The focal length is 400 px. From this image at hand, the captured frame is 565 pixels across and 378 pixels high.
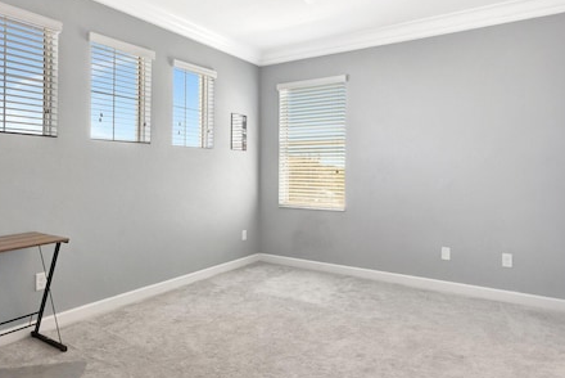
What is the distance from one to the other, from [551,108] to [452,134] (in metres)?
0.83

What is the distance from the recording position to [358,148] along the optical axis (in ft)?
14.6

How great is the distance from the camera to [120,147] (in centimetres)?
348

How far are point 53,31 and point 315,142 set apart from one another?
9.43 ft

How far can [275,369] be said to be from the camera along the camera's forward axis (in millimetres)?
2431

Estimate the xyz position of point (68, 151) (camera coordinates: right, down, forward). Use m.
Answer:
(-1.66, -0.30, 3.10)

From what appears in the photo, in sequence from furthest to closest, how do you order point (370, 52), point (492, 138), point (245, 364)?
point (370, 52) > point (492, 138) > point (245, 364)

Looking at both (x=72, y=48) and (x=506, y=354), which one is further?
(x=72, y=48)

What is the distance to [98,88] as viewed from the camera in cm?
329

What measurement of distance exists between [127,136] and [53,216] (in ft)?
3.06

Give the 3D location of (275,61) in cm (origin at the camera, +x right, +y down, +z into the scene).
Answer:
(-9, -163, 501)

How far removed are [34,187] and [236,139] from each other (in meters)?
2.37

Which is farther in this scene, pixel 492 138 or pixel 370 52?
pixel 370 52

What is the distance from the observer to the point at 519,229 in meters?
3.58

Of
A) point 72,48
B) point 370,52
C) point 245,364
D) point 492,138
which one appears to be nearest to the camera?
point 245,364

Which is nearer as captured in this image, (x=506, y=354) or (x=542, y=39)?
(x=506, y=354)

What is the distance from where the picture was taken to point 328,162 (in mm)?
4726

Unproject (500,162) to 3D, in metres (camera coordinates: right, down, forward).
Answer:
(2.02, -0.25, 3.65)

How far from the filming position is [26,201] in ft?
9.35

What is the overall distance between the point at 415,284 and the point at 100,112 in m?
3.42

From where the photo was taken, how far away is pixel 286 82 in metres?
4.94

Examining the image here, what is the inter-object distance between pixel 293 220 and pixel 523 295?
8.33ft

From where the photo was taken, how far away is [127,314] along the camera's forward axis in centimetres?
334
